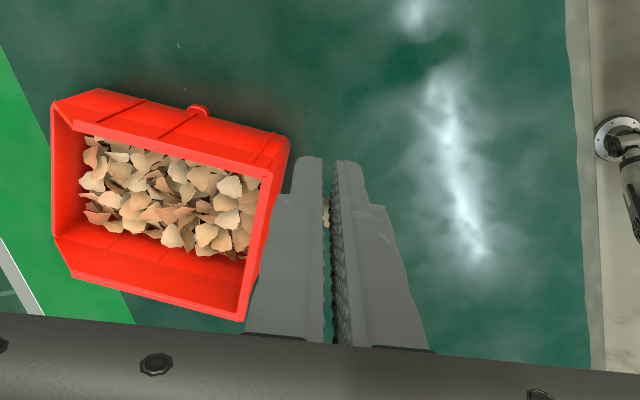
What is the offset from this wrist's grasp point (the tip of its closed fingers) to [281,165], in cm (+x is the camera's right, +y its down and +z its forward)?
(-2.6, -1.4, 8.6)

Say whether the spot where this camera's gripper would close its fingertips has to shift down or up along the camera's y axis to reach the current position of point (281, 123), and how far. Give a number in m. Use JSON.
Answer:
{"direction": "up", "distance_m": 0.044}

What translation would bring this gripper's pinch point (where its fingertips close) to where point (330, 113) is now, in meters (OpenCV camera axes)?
(0.004, -0.049, 0.099)

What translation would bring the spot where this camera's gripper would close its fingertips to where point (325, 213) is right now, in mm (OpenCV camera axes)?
(0, 13, 5)

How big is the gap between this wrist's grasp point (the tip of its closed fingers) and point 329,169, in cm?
11.5

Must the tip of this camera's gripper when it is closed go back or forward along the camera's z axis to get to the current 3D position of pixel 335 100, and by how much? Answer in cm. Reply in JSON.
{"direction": "forward", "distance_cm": 9.5}

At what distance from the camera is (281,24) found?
0.948 ft

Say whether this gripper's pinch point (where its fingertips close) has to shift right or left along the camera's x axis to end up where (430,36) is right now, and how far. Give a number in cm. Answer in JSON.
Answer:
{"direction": "right", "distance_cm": 6.3}

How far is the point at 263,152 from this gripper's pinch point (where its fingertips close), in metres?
0.08

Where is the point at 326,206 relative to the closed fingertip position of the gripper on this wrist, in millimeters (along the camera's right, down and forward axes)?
(0, 10, 4)

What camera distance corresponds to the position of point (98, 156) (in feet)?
1.05

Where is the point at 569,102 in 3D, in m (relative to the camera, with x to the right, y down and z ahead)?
(0.151, -0.059, 0.286)

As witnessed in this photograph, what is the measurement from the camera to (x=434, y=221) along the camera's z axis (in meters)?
0.33

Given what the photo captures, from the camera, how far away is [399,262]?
0.13 m

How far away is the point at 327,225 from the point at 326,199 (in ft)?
0.04

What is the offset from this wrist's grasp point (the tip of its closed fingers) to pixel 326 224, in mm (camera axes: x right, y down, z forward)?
(0, 18, 7)

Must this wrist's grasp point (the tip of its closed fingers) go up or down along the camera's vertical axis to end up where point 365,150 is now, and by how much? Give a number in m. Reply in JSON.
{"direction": "up", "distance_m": 0.026}

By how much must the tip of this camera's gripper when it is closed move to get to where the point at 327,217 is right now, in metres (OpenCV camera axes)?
(0.001, 0.015, 0.006)
